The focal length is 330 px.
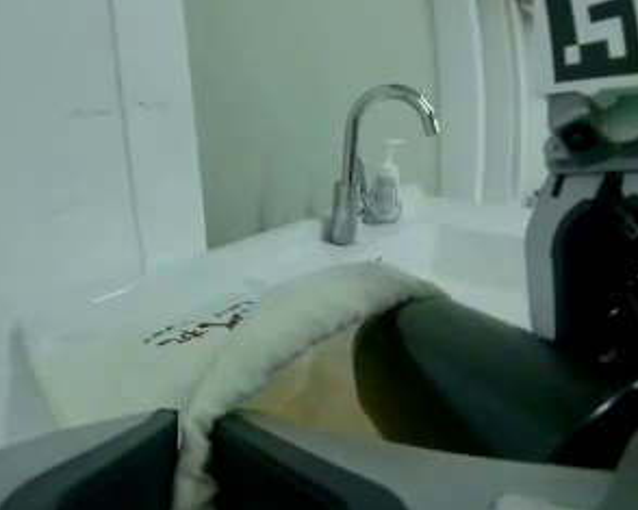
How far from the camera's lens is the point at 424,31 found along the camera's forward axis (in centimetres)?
141.7

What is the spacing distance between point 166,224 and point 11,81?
9.06 inches

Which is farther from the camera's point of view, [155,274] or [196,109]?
[196,109]

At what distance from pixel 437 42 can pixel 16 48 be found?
6.083 feet

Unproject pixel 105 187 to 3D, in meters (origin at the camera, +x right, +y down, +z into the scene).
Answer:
(-0.217, -0.073, 0.286)

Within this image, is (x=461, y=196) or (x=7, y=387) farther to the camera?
(x=461, y=196)

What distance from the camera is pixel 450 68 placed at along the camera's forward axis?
158.2 cm

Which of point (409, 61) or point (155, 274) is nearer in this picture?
point (155, 274)

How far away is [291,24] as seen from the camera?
690 mm

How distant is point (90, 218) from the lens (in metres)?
0.278

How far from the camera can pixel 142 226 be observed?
331mm

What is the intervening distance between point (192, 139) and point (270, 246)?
0.197m

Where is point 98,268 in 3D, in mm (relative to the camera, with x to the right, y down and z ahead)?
(-232, 15, 296)

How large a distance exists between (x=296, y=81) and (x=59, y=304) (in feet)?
2.250

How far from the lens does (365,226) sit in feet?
2.297

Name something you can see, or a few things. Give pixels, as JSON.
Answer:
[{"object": "dryer", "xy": [487, 376]}]

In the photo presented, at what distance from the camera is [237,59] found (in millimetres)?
576

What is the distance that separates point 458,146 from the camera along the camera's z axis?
1.686 meters
